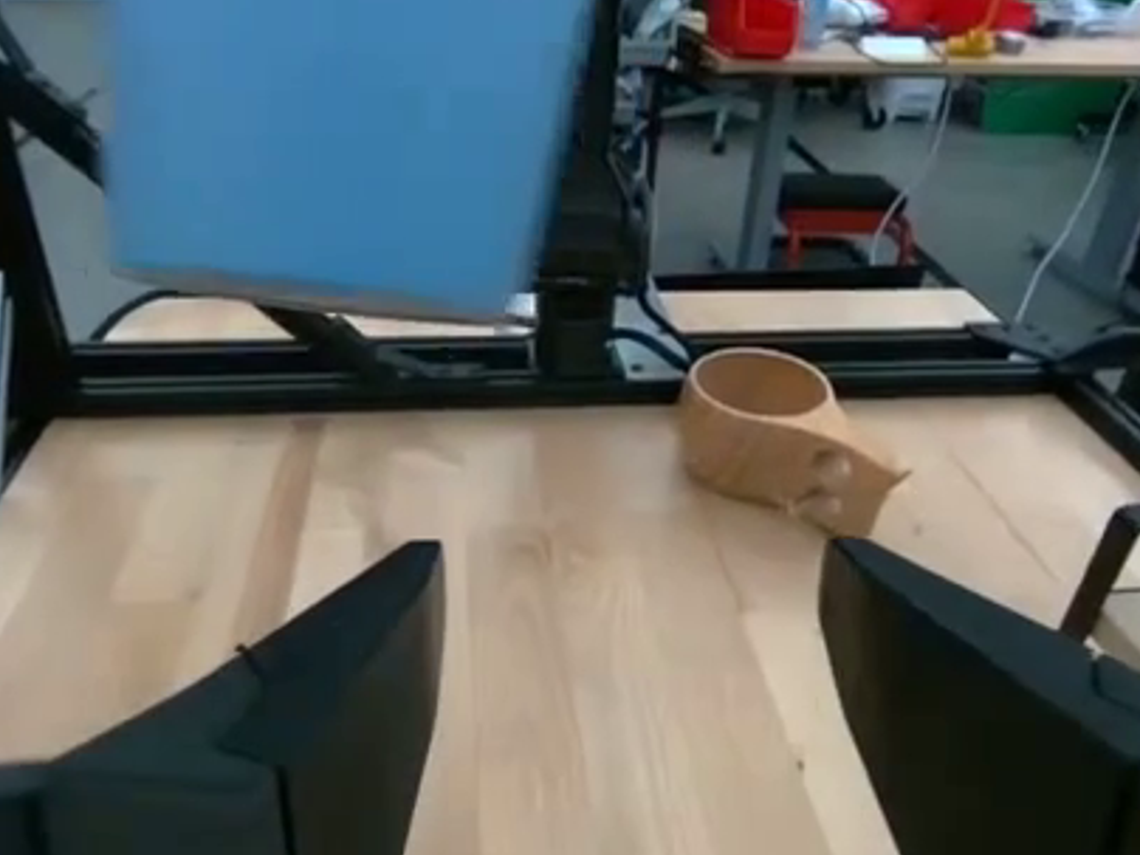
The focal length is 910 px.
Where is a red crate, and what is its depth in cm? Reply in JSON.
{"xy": [754, 21], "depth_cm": 210.3}
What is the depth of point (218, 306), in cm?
74.1
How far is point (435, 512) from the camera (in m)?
0.54
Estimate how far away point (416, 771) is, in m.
0.09
